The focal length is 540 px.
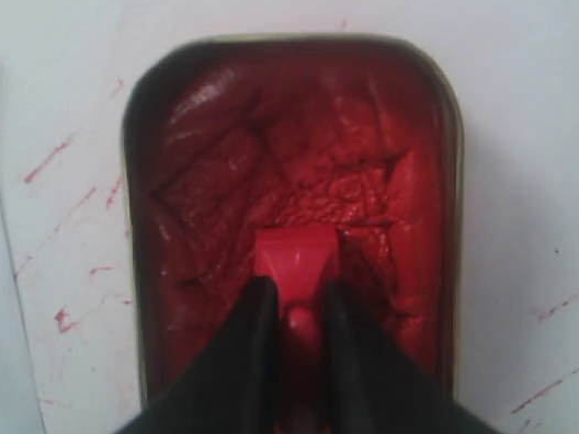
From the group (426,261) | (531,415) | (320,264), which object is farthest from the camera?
(531,415)

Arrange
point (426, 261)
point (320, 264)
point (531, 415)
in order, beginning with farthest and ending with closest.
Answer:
point (531, 415)
point (426, 261)
point (320, 264)

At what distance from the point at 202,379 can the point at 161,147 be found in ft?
0.23

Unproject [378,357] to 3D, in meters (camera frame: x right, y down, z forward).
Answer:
(0.014, 0.022, 0.086)

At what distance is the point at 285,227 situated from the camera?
13.0 centimetres

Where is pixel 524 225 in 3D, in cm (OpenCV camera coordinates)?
(6.6, 0.2, 15.1)

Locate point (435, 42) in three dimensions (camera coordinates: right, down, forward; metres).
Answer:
(0.038, -0.046, 0.140)

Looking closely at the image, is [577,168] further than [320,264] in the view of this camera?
Yes

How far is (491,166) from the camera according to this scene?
5.79 inches

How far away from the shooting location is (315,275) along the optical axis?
11.9 centimetres

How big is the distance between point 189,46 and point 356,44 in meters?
0.04

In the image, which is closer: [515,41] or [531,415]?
[515,41]

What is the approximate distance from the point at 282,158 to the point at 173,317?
0.160ft

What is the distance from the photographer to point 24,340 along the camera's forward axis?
157 millimetres

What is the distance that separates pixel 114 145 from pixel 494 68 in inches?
4.03

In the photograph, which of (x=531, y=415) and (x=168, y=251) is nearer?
(x=168, y=251)

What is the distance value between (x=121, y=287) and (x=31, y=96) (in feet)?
0.18

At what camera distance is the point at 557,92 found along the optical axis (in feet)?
0.47

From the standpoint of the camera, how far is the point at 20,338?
0.16 metres

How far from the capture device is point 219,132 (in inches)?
5.19

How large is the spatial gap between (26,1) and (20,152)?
38mm

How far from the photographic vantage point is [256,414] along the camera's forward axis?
76 mm

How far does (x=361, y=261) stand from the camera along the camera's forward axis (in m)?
0.14
